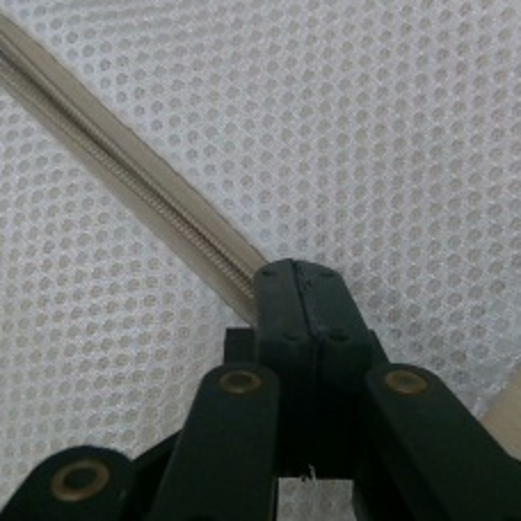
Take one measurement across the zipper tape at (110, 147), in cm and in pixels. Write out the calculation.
Real size ≈ 1.4 cm
Edge pixels: (83, 162), (122, 121)
Size in the image = √((122 - 83)² + (162 - 121)²) = 57 px
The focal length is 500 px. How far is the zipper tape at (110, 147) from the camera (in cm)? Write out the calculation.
Depth = focal length · real size / size in the image = 500 · 1.4 / 57 = 12.3 cm
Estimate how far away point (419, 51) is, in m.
0.111
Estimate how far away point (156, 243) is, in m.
0.119
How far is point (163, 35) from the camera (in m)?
0.123
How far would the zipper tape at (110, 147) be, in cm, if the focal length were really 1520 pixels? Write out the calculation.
Depth = focal length · real size / size in the image = 1520 · 1.4 / 57 = 37.3 cm
